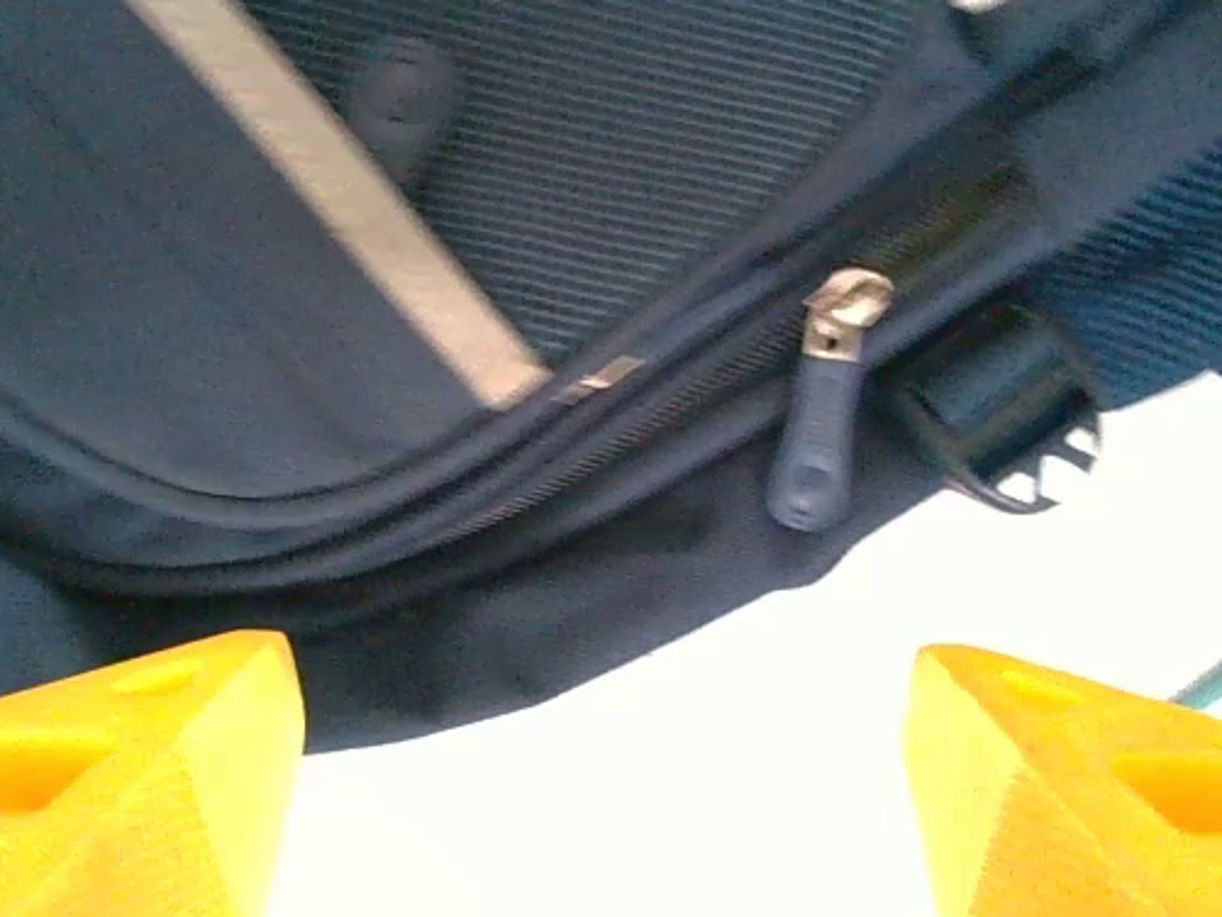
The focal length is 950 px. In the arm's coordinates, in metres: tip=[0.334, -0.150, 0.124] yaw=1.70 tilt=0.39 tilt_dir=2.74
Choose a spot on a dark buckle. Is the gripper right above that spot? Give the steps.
Dark buckle: pixel (1003, 418)
Going straight down, the gripper lands at: (526, 507)
Error right in the image: about 0.084 m
Error up in the image: about 0.013 m
Image right, in the arm's axes = (cos(yaw), sin(yaw)) = (cos(1.70), sin(1.70)) = (-0.129, 0.992)
Image up, in the arm's axes = (-sin(yaw), cos(yaw)) = (-0.992, -0.129)
Move = error right * image right + error up * image up = 0.084 * (-0.129, 0.992) + 0.013 * (-0.992, -0.129) = (-0.024, 0.082) m
Goal = tip + move = (0.334, -0.150) + (-0.024, 0.082) = (0.310, -0.068) m
Distance to move = sqrt((-0.024)^2 + 0.082^2) = 0.085 m
Lined up (within 0.02 m)? 0.085 >= 0.02, so no
